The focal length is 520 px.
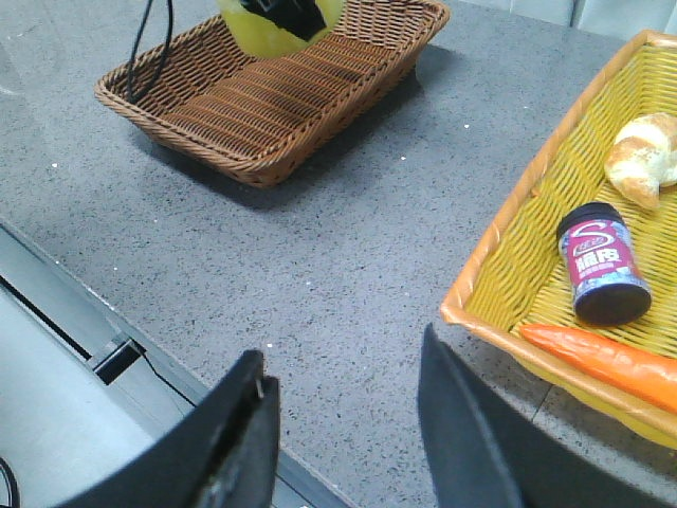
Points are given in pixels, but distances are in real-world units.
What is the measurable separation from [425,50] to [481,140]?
0.192 metres

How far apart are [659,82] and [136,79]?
1.716ft

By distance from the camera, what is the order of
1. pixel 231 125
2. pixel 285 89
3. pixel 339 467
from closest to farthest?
pixel 339 467 < pixel 231 125 < pixel 285 89

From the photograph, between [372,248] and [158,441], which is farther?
[372,248]

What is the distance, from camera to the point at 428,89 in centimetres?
60.4

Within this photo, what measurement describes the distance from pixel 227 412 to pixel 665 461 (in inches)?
13.09

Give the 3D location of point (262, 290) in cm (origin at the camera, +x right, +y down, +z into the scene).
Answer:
(-5.9, 4.0, 42.4)

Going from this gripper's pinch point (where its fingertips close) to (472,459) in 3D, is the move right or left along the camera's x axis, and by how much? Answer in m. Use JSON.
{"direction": "right", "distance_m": 0.017}

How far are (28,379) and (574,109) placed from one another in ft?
4.607

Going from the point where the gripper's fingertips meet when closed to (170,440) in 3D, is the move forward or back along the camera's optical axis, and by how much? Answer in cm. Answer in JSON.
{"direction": "back", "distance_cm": 3.9}

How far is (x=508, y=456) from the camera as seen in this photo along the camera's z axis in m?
0.071

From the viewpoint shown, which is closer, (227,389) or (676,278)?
(227,389)

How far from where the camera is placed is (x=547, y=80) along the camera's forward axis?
599 millimetres

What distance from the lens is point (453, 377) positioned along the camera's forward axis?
0.094 m

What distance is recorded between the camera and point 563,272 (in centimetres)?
40.3

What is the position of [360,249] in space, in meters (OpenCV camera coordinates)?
(0.021, 0.006, 0.447)

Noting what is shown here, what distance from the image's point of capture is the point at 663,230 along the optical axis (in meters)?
0.429

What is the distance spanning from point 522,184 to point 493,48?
1.093 ft

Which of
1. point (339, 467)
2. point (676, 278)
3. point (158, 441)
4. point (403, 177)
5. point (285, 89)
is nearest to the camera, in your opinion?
point (158, 441)

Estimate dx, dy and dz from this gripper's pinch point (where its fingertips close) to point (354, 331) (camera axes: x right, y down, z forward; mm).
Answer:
(12, 36, 275)

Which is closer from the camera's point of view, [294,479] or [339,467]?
[339,467]

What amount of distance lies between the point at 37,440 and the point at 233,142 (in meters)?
1.064

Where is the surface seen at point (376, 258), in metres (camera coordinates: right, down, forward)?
(0.034, 0.014, 0.438)

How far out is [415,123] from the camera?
561mm

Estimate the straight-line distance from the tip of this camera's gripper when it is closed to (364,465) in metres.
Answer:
0.236

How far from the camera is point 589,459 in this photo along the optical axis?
31.9 cm

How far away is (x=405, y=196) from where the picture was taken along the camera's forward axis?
0.487 meters
